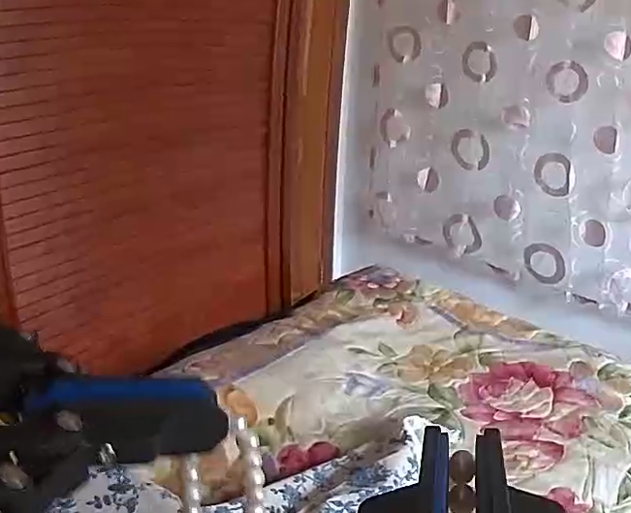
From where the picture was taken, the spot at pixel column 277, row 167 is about 4.6ft away.
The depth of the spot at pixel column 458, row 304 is 4.7ft.
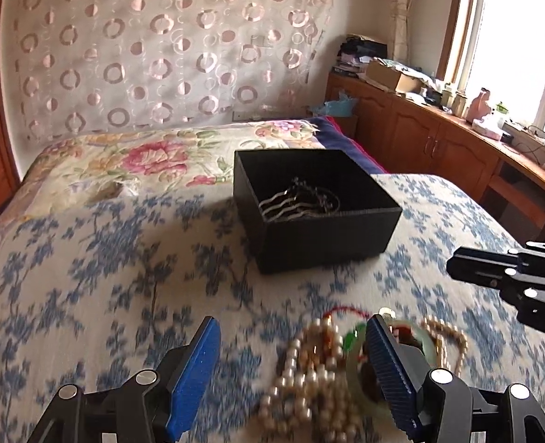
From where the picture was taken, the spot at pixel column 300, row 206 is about 1.0ft away.
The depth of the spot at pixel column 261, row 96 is 6.6ft.
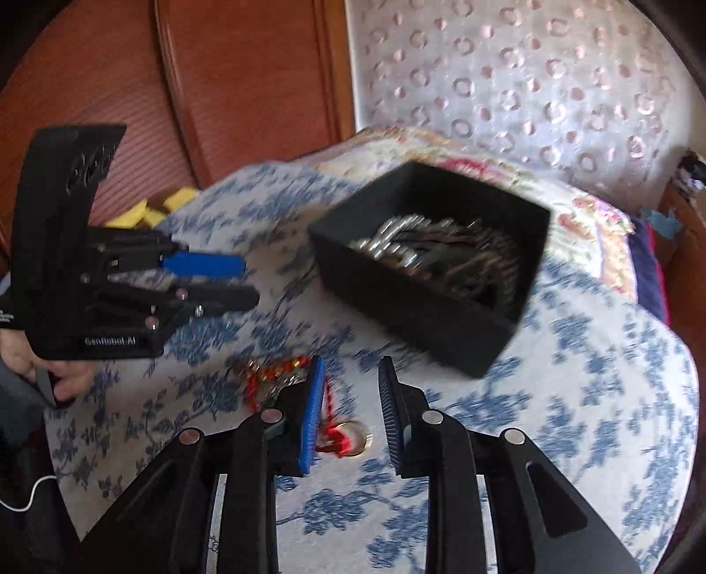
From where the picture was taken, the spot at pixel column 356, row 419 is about 0.5ft away.
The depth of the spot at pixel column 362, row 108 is 6.2ft.
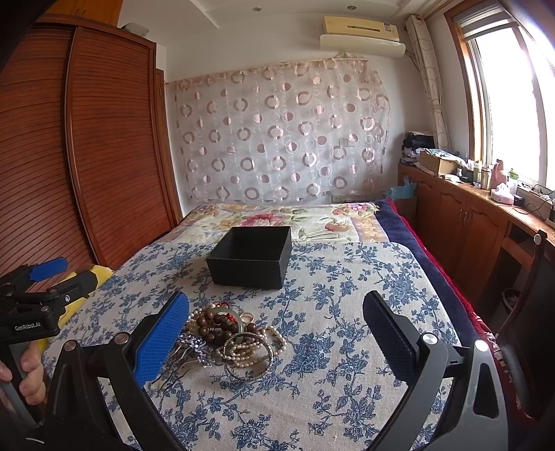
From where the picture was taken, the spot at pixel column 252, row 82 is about 5.8ft away.
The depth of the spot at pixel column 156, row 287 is 1.2ft.
